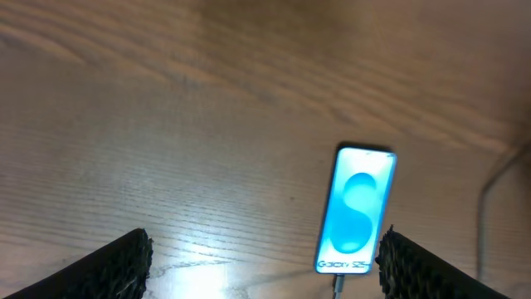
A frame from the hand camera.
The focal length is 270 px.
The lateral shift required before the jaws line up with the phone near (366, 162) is 4.4 in right.
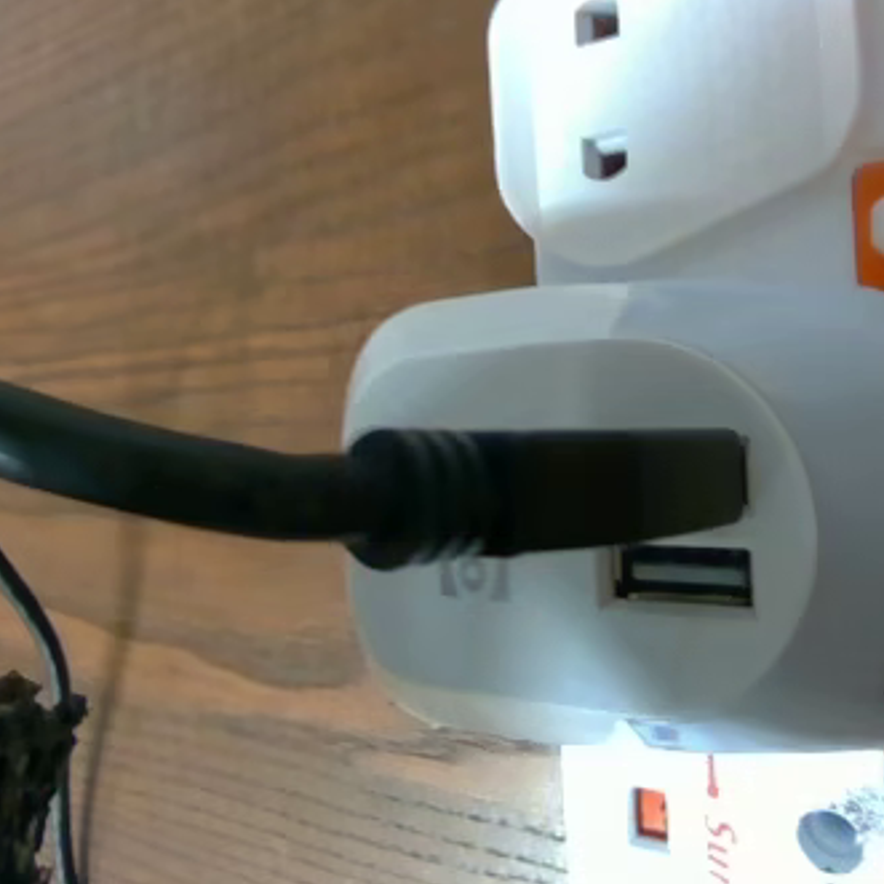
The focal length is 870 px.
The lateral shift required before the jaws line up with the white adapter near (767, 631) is 1.1 in right.
